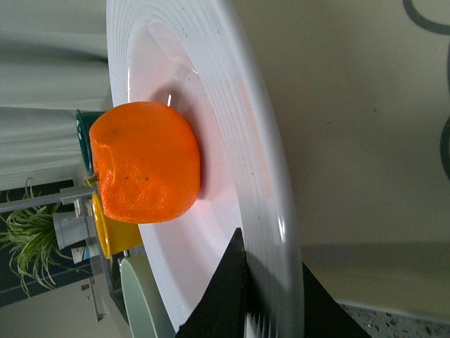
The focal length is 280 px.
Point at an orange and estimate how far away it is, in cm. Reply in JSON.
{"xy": [144, 172], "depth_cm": 13.5}
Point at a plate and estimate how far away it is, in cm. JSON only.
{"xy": [232, 113], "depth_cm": 6.8}
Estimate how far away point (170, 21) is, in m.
0.09
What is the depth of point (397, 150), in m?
0.08
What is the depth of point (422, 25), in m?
0.07
